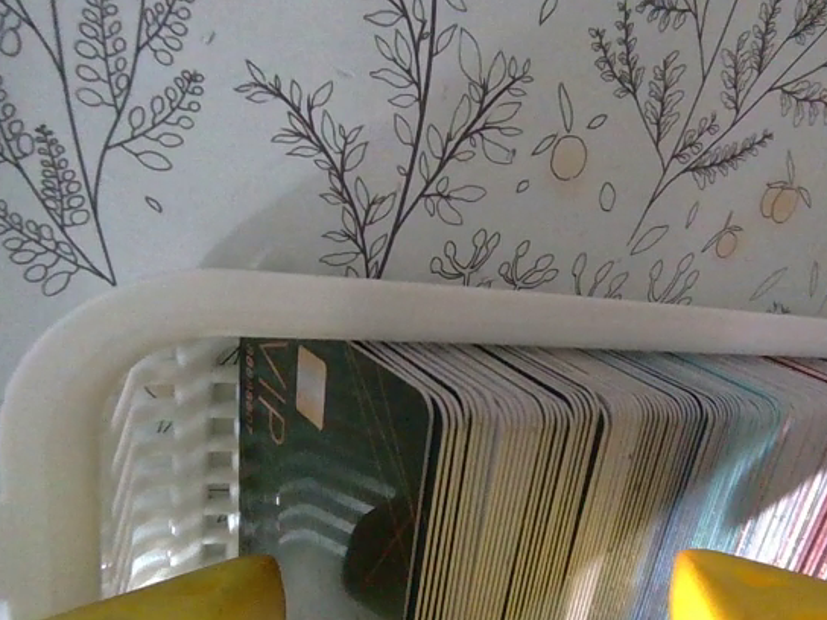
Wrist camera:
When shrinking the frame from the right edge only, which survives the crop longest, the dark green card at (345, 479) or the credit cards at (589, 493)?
the dark green card

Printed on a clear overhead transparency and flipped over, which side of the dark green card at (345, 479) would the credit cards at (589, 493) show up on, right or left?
left

